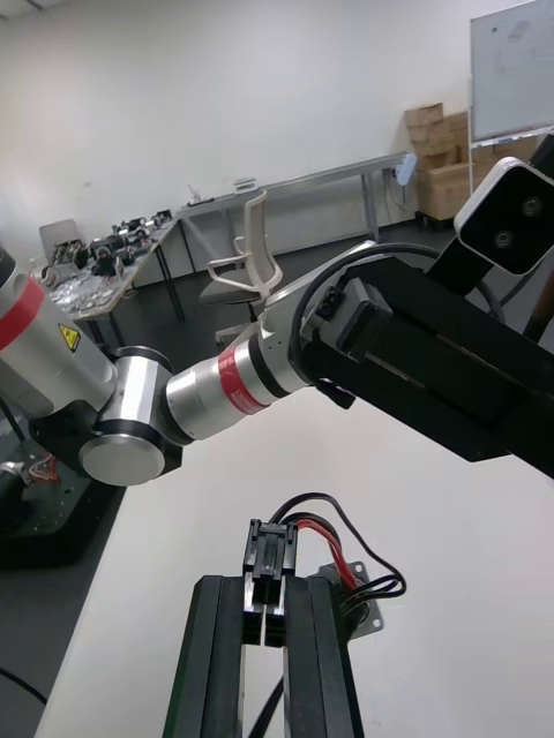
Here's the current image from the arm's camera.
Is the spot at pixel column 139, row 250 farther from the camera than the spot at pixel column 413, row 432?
yep
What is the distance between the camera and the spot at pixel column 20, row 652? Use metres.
1.44
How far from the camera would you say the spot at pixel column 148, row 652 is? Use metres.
0.57
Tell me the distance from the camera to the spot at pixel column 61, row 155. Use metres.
4.34
